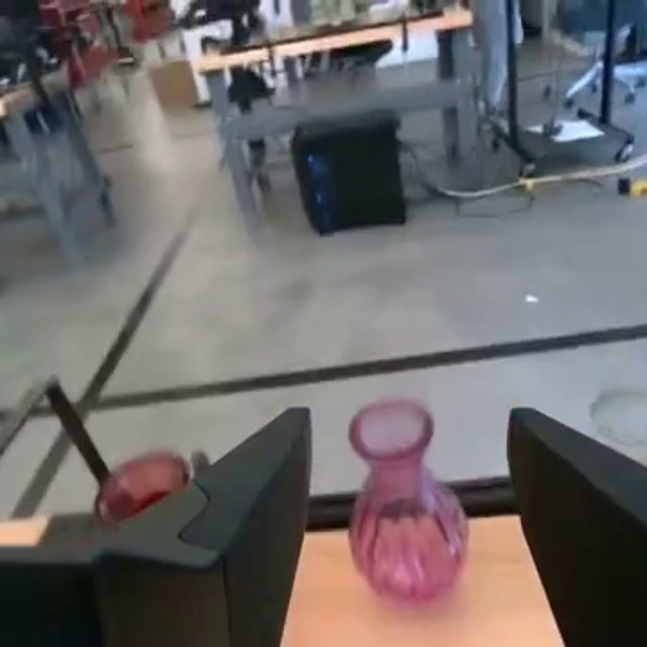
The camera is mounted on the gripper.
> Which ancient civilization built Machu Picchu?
Machu Picchu was built by the Inca.
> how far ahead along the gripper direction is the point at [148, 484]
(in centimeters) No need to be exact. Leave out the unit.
13
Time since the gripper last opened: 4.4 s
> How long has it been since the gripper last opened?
4.4 s
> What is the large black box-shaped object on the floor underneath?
a workbench in the background
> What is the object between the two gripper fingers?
a pink glass vase
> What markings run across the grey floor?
dark straight lines
